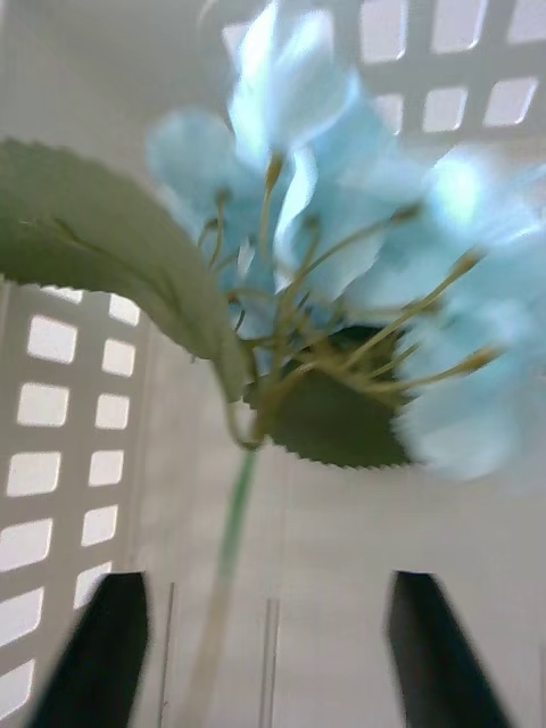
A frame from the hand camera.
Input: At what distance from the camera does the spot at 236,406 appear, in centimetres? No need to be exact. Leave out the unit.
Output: 22
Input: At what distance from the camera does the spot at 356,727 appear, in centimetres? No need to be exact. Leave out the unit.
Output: 18
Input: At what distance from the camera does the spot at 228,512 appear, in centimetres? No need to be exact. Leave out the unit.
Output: 21
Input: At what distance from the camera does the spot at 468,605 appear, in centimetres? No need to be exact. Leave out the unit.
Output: 18
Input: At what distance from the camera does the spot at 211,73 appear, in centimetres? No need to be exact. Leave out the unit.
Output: 18
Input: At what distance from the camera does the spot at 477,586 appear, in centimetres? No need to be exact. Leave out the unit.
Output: 18
